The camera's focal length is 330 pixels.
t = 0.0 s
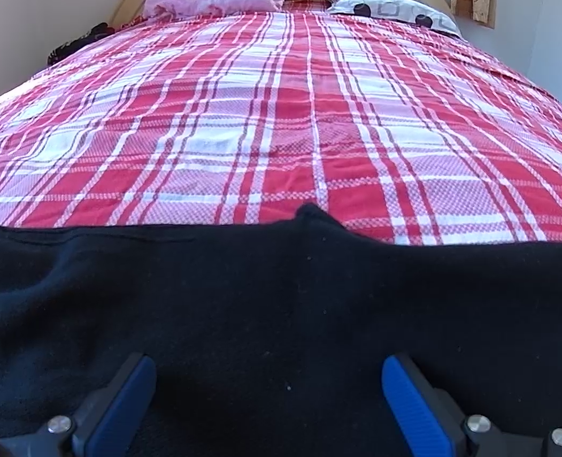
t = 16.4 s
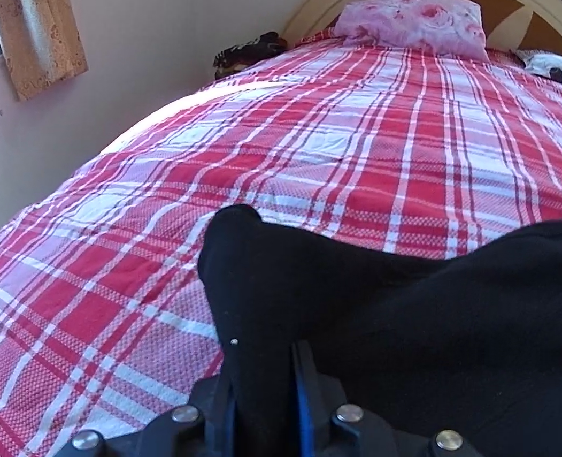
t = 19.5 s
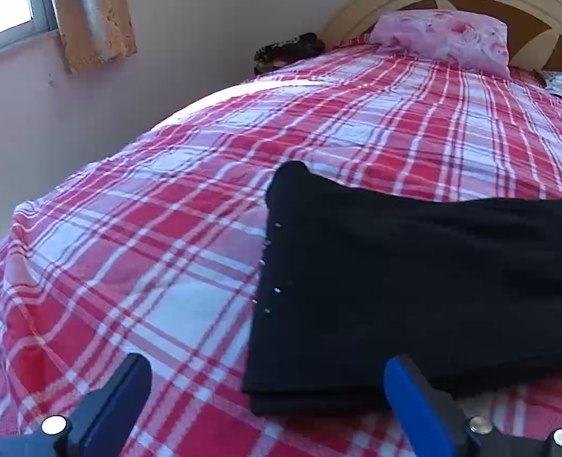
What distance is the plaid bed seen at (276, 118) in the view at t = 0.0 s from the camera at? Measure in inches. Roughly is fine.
11in
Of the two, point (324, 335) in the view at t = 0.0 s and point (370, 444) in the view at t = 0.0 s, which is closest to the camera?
point (370, 444) in the view at t = 0.0 s
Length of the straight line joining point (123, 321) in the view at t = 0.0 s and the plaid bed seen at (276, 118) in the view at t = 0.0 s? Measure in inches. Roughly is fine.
9in
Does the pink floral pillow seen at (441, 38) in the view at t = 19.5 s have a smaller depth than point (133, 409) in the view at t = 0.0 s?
no
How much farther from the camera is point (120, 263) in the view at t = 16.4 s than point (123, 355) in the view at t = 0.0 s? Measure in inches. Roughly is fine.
4in
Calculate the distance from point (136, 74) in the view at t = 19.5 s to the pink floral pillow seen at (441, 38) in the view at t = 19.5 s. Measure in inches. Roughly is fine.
49in
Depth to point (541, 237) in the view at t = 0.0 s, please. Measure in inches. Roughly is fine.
5in
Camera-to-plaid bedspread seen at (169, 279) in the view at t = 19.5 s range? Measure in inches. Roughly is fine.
8in
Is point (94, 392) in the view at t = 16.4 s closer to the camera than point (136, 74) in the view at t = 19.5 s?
yes
